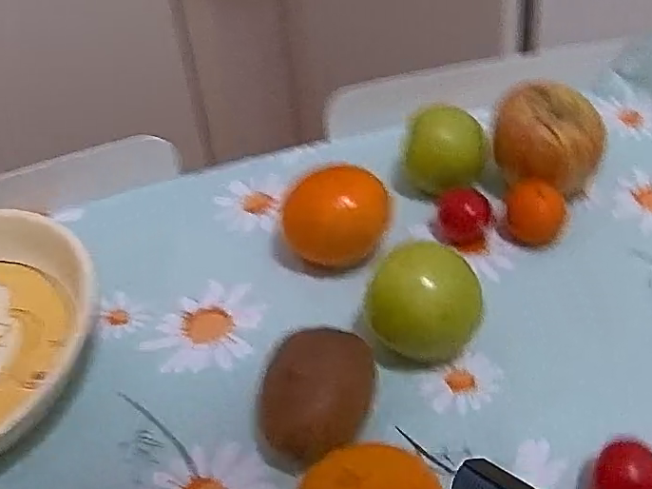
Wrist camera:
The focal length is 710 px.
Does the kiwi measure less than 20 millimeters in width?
No.
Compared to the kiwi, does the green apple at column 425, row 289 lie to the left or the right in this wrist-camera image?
right
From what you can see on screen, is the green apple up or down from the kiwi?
up
